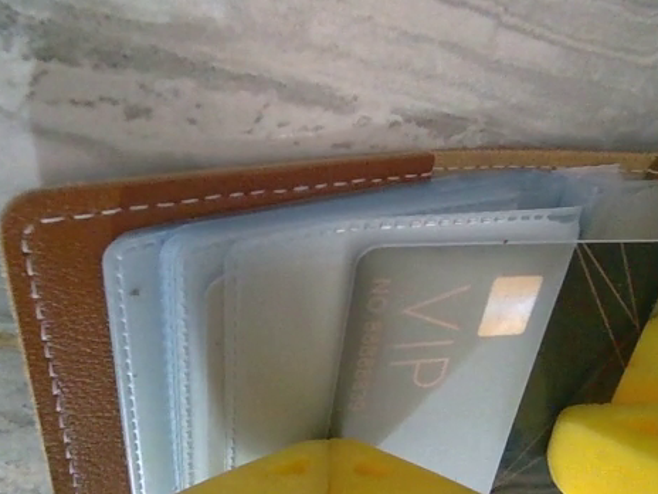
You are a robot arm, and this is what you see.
Query: The spot at 95,250 is how far from the camera, in inches?
Result: ~2.5 inches
Query: From this vantage point, how far off is the silver card at 455,361, in inches?
Result: ~3.5 inches
Query: Looking at this photo, what's the depth of the spot at 342,14, in inches?
Result: ~2.7 inches
Query: How far is the dark card at 604,311 from the spot at 434,30, in inches?
Result: ~2.1 inches
Query: What's the distance between the spot at 541,378 and the silver card at 455,361, in inches?
Result: ~0.8 inches
Query: Of the two, the spot at 192,334 and the spot at 541,378, which is closest to the camera?
Result: The spot at 192,334
Query: What depth would a depth sensor at the camera report for the spot at 2,418, in inches?
Result: ~3.0 inches
Query: Tell me the distance from the viewpoint to the dark card at 604,311. In inches, please.
Result: ~3.7 inches
